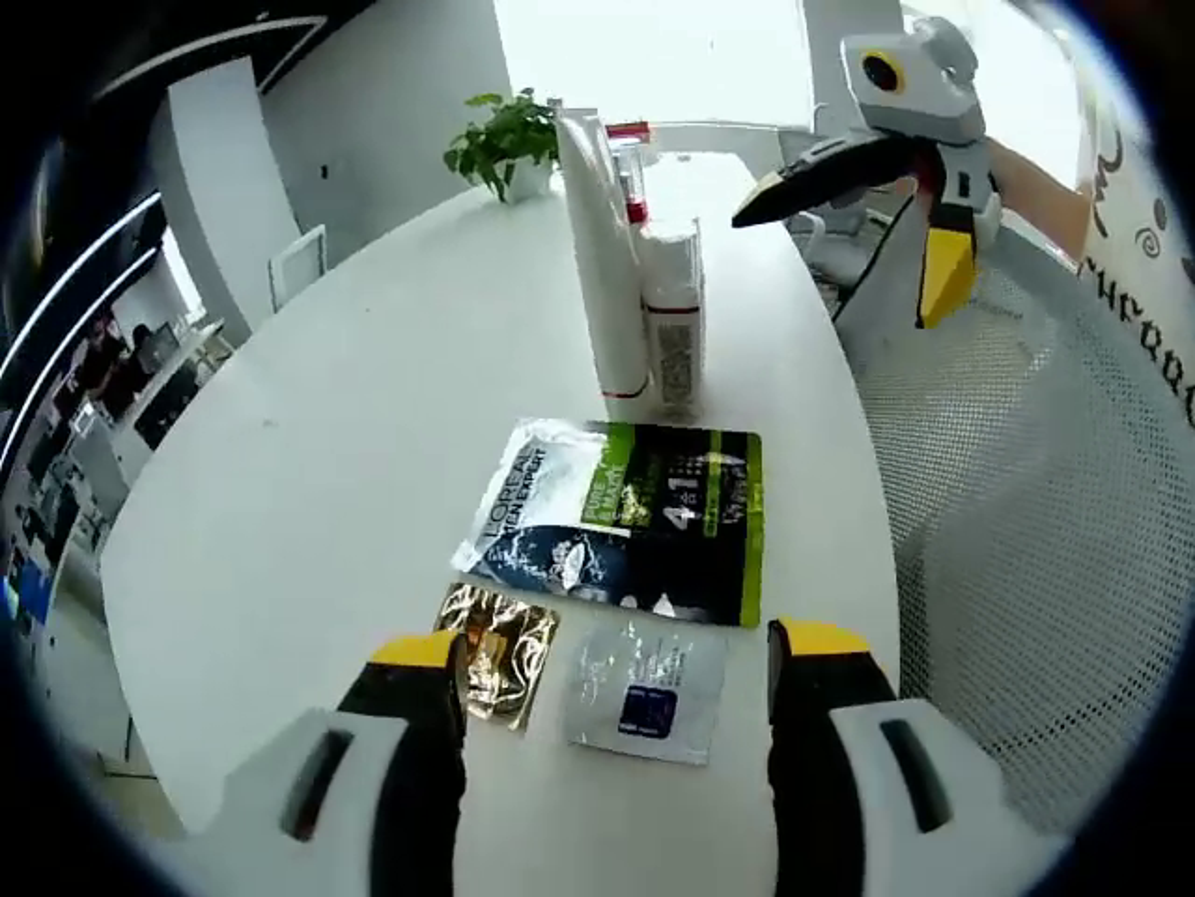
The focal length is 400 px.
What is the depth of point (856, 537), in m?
0.178
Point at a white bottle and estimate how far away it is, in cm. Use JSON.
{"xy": [669, 270], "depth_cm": 17.7}
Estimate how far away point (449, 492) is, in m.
0.238
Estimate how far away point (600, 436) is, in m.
0.248
